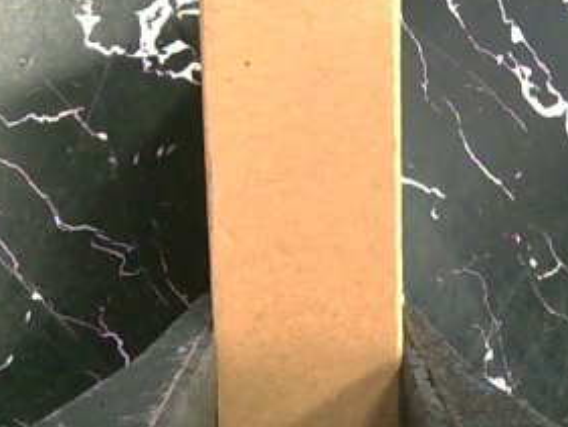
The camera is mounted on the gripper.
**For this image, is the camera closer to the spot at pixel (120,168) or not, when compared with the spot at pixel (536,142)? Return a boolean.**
True

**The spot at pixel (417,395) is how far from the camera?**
About 105 millimetres

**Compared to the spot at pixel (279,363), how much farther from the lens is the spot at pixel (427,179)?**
About 173 millimetres

